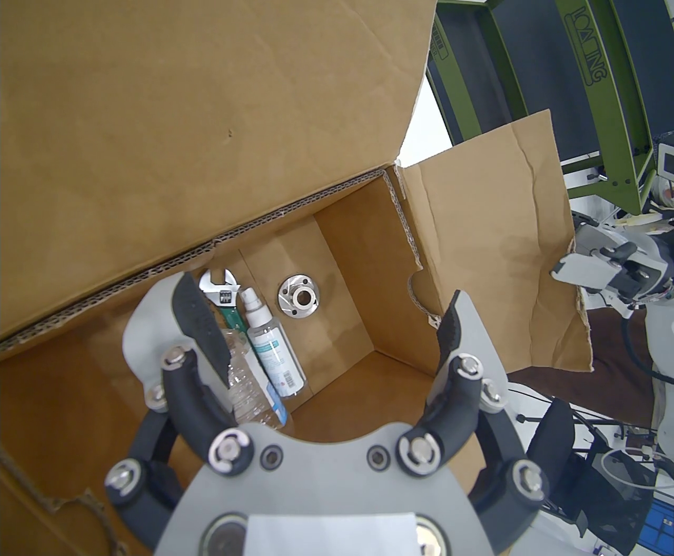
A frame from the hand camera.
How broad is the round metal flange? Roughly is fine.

2 inches.

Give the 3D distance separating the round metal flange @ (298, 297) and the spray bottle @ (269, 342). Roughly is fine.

3 inches.

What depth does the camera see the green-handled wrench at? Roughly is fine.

11 inches.

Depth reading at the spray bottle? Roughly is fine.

11 inches.

